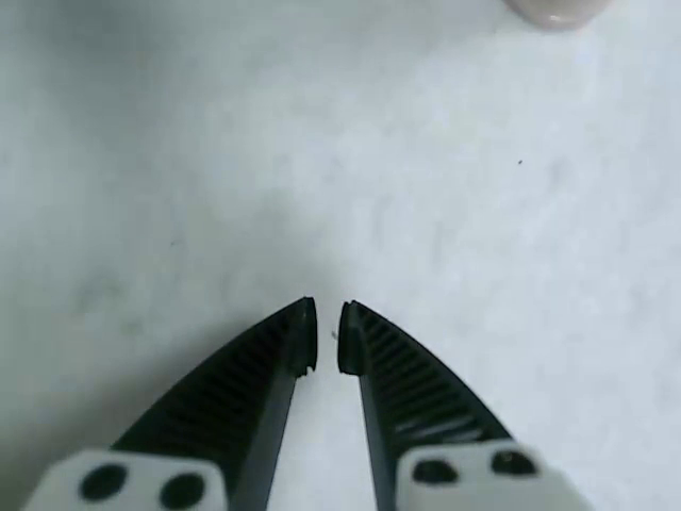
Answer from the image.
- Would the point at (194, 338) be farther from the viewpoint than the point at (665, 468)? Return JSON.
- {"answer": false}
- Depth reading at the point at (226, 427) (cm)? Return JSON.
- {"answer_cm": 8.9}
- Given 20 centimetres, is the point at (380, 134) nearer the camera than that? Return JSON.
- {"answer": true}
